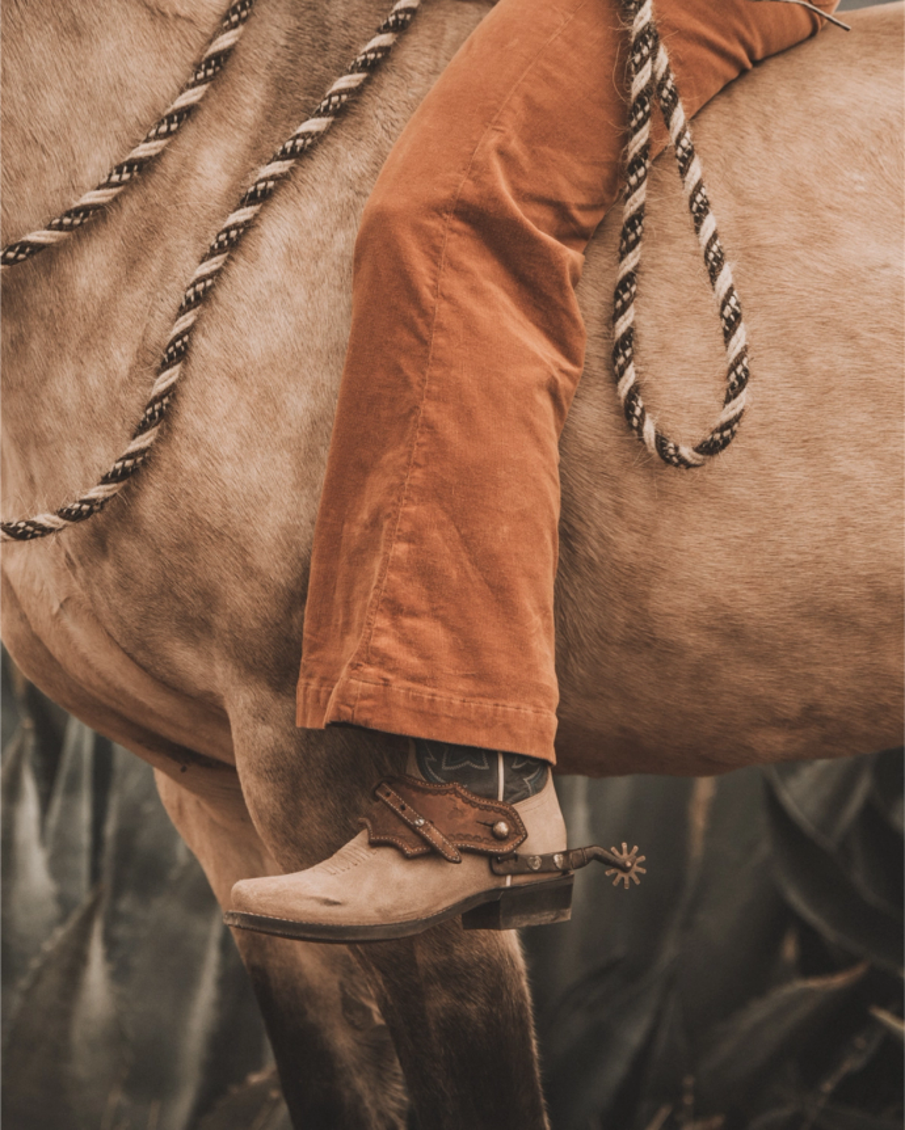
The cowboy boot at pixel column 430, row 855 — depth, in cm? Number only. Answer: 123.0
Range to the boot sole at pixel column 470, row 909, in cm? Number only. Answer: 125.0
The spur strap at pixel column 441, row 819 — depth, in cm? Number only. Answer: 124.1
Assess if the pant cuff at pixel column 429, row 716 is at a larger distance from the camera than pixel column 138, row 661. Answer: no
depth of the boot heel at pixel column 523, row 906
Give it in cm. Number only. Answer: 126.6
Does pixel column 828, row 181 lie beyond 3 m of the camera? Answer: no
